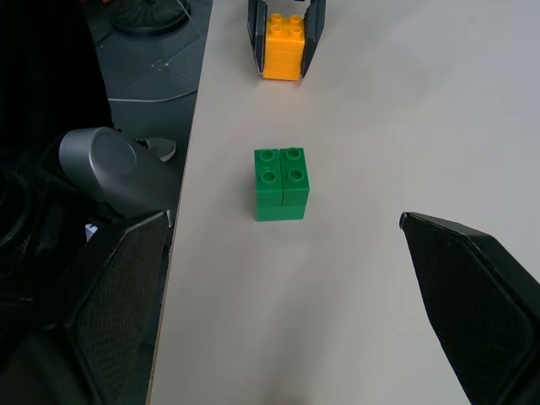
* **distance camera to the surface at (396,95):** 10.9 inches
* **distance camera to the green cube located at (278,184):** 7.3 inches
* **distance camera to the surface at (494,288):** 2.5 inches
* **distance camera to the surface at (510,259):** 2.6 inches
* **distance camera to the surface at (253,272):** 7.8 inches
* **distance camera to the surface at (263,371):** 6.7 inches
